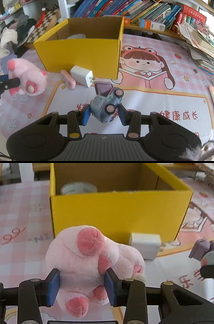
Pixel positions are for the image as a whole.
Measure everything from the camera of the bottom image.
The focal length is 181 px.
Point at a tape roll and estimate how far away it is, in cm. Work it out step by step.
Position in the image: (79, 188)
Edge pixels: (60, 189), (96, 187)
Apparent size = √((96 − 60)² + (189 − 187)²) = 36 px
Real size ≈ 8.3 cm
Distance from the camera = focal length × real size ÷ apparent size = 181 × 8.3 ÷ 36 = 41.7 cm
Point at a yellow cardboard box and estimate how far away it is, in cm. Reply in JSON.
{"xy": [117, 211], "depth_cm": 26.4}
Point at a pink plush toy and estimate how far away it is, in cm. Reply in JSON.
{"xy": [88, 262], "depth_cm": 12.8}
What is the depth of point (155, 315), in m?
0.220
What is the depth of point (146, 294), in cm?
8.9
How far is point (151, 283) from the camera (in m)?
0.265
